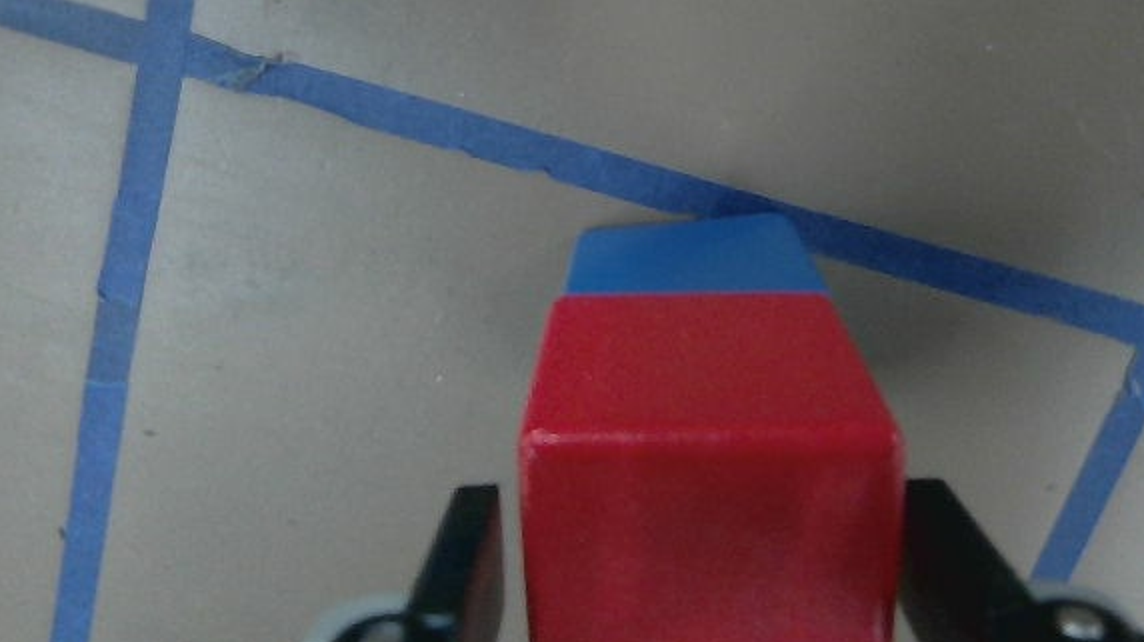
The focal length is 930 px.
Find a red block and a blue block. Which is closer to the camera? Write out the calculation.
Red block: pixel (715, 461), depth ~ 11.7 cm
Blue block: pixel (737, 255), depth ~ 18.5 cm
Depths: 11.7 < 18.5
Closer to the camera: red block
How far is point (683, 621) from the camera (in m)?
0.123
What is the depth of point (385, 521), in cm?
23.4
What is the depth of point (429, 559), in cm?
12.9
